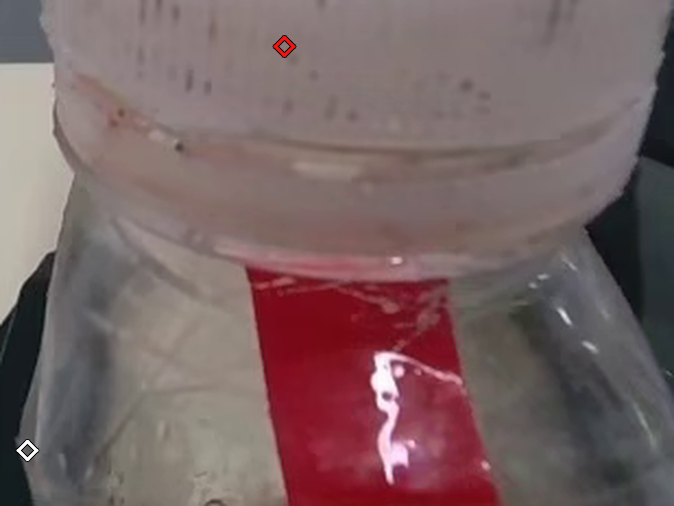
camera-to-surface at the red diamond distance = 5.9 cm
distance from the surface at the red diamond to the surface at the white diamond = 3.6 cm
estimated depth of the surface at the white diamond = 6.4 cm
